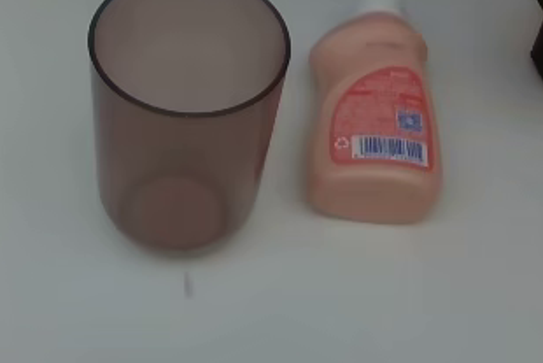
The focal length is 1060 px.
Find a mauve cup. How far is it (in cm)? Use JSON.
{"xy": [188, 46], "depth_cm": 37.5}
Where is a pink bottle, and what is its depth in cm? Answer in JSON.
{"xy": [373, 146], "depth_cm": 42.1}
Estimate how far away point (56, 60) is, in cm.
48.1
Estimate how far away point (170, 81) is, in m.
0.371
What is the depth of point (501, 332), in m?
0.408
